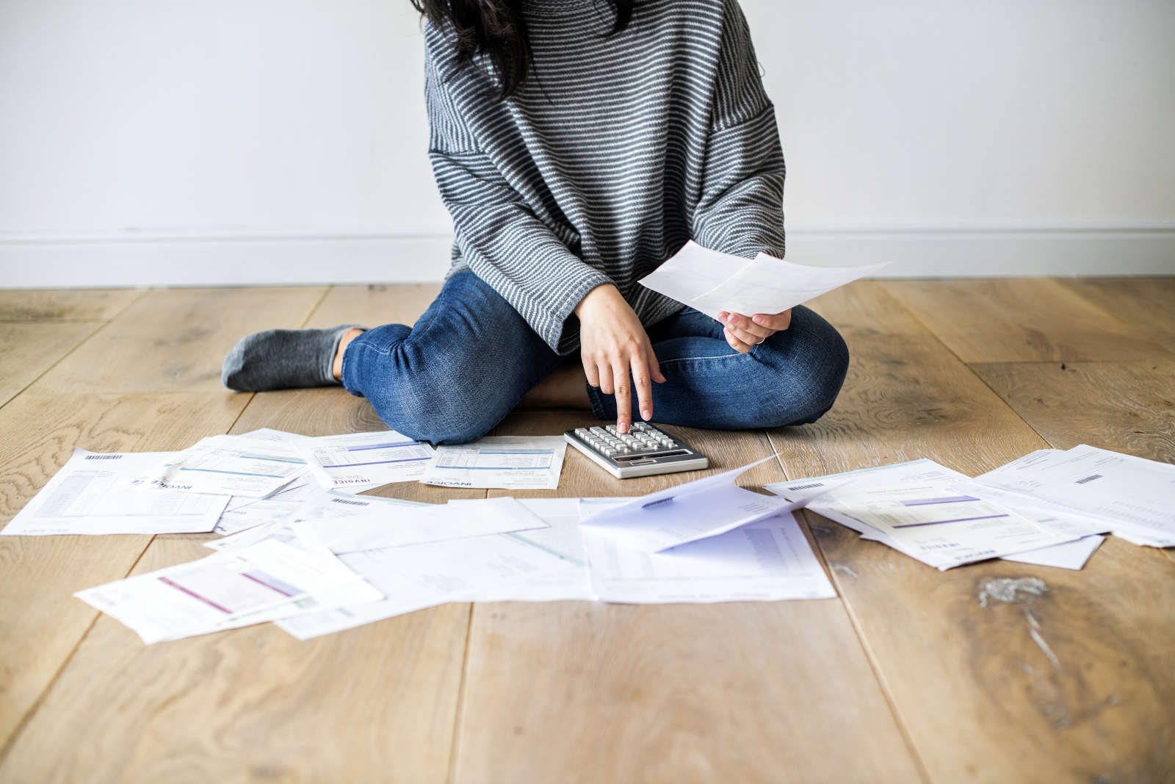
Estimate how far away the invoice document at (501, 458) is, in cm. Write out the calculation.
Edge pixels: (428, 462), (562, 462)
Real span ≈ 17.3 cm
Apparent span = 562 − 428 = 134 px
Focal length ≈ 870 px
Depth = focal length × real span ÷ apparent span = 870 × 17.3 ÷ 134 = 112.3 cm
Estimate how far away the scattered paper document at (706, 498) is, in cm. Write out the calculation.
Edge pixels: (587, 517), (774, 457)
Real span ≈ 20.5 cm
Apparent span = √((774 − 587)² + (517 − 457)²) = 196 px
Depth = focal length × real span ÷ apparent span = 870 × 20.5 ÷ 196 = 91.0 cm
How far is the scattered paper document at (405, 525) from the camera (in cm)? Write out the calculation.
Edge pixels: (300, 533), (521, 504)
Real span ≈ 24.2 cm
Apparent span = √((521 − 300)² + (533 − 504)²) = 223 px
Depth = focal length × real span ÷ apparent span = 870 × 24.2 ÷ 223 = 94.4 cm
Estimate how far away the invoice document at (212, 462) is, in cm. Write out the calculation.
Edge pixels: (139, 479), (307, 463)
Real span ≈ 21.4 cm
Apparent span = √((307 − 139)² + (479 − 463)²) = 169 px
Depth = focal length × real span ÷ apparent span = 870 × 21.4 ÷ 169 = 110.2 cm
